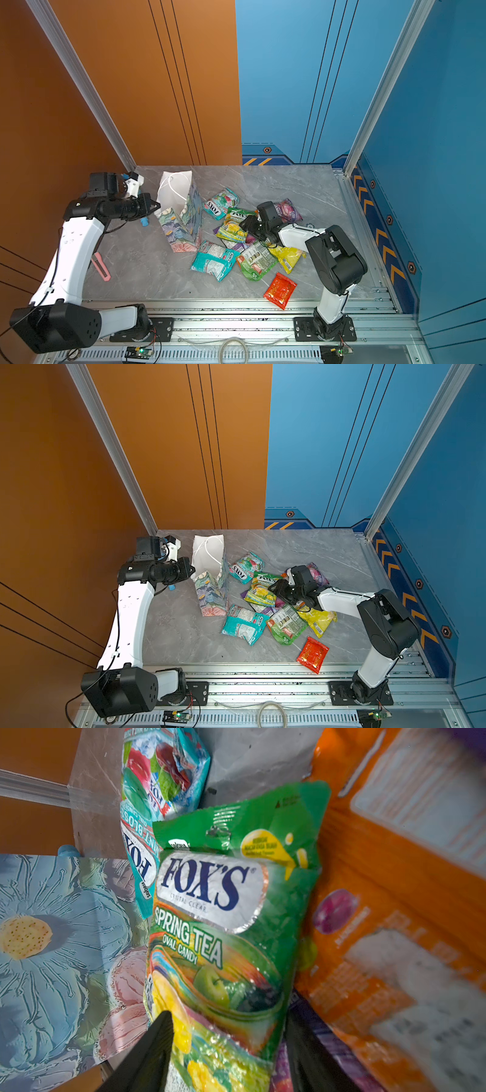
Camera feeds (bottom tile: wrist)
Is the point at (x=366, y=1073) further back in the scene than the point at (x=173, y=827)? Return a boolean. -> false
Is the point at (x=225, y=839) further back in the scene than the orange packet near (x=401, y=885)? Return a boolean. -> true
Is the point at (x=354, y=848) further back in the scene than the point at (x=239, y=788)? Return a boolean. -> false
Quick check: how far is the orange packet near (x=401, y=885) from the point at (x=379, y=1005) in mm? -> 36 millimeters
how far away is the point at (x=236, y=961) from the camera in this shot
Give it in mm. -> 77 millimeters
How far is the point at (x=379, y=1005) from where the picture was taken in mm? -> 71 millimeters
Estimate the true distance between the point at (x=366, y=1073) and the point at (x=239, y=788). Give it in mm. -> 159 millimeters
